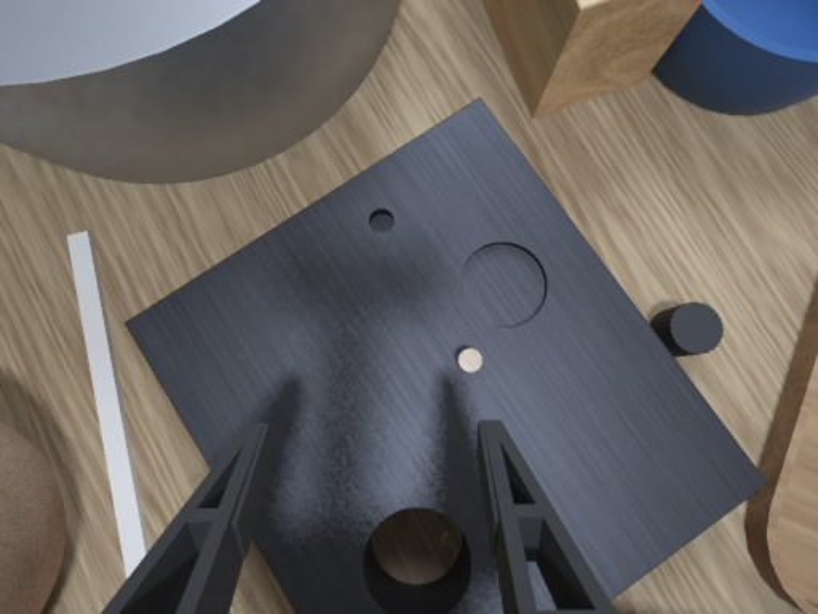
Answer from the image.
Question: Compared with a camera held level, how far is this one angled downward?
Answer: 81 deg

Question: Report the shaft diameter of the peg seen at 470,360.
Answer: 0.8 centimeters

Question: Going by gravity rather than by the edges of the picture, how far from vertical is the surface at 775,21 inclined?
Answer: 90 deg

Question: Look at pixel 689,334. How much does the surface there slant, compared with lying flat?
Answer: 0 deg

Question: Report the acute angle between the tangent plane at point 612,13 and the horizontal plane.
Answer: 90 deg

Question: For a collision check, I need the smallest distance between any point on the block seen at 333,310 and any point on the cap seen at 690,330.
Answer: 1.1 centimeters

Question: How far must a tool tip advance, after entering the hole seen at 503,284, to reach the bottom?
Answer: 0.4 centimeters

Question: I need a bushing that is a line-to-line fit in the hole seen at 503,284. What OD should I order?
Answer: 3.2 centimeters

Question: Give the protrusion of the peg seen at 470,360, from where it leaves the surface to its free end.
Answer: 1.1 centimeters

